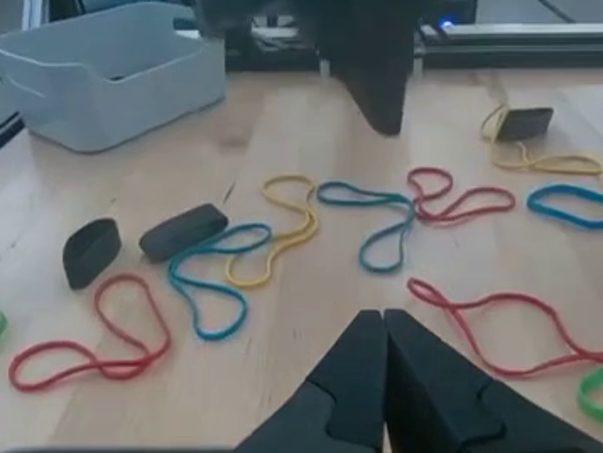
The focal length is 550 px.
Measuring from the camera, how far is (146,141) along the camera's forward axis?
0.52m

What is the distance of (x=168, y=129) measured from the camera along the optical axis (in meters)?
0.54

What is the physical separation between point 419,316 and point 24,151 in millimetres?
398

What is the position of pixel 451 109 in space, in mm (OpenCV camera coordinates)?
(151, -117, 548)

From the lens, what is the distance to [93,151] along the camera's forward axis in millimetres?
501

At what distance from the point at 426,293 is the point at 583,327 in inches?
3.44

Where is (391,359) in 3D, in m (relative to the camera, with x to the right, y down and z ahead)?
(0.014, 0.020, 0.083)

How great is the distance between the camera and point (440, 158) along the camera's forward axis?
1.513ft

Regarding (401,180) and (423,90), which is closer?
(401,180)

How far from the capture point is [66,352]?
0.970ft

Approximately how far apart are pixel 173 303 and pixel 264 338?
0.06 metres

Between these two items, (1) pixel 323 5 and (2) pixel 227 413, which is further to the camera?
(1) pixel 323 5

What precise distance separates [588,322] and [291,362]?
165mm

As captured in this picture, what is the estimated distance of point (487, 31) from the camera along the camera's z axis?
0.69 meters

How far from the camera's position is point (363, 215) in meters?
0.39

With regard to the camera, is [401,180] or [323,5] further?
[401,180]

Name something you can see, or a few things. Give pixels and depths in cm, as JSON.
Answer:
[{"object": "table", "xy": [299, 330], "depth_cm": 30.0}]

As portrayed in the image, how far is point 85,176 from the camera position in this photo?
0.46 meters
